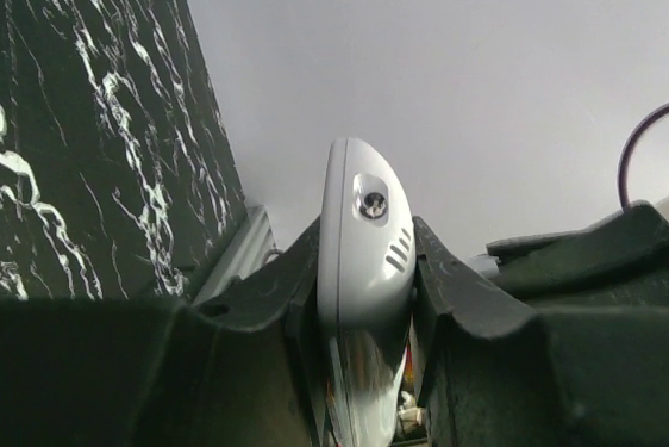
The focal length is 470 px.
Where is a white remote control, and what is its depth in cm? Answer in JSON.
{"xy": [364, 269], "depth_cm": 8.4}
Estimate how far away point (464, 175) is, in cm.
79.1
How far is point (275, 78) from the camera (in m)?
0.731
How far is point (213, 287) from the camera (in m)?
0.533
